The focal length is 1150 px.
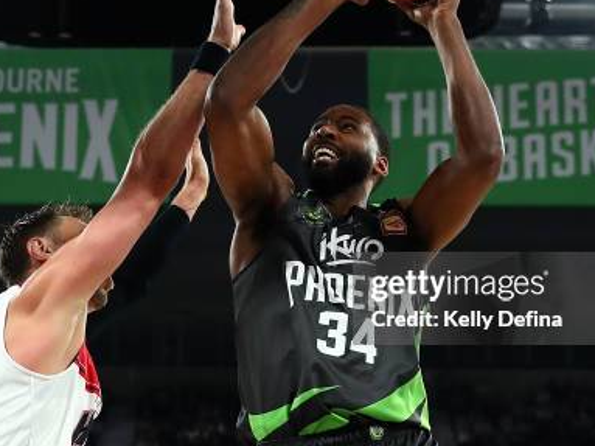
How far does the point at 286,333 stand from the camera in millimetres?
3397

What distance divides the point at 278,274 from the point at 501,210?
31.8 ft

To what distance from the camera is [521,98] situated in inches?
419

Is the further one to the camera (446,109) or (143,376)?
(143,376)

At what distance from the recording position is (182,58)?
34.9 feet

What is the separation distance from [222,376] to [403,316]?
13.8 meters

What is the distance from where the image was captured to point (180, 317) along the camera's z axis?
16.6m

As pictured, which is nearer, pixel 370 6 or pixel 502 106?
pixel 370 6

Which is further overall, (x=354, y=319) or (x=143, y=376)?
(x=143, y=376)

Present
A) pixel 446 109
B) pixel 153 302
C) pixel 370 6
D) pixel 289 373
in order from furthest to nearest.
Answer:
pixel 153 302 > pixel 446 109 > pixel 370 6 > pixel 289 373

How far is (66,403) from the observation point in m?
3.43

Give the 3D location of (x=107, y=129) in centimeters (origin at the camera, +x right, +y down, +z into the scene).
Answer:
(-178, -88, 1076)

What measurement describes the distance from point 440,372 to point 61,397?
13972 mm

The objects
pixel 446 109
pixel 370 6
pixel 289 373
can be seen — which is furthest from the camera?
pixel 446 109

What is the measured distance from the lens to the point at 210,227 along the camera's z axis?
12.5 meters

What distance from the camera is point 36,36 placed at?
22.7ft

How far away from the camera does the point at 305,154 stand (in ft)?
11.9

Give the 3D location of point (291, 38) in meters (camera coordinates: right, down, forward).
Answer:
(-0.02, -0.53, 3.30)

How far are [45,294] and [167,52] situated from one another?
7659 mm

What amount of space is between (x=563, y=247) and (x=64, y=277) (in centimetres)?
1073

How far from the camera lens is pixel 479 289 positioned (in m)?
11.8

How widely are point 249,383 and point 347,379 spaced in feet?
0.99

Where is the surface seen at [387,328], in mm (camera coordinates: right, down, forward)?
(271, 318, 3485)
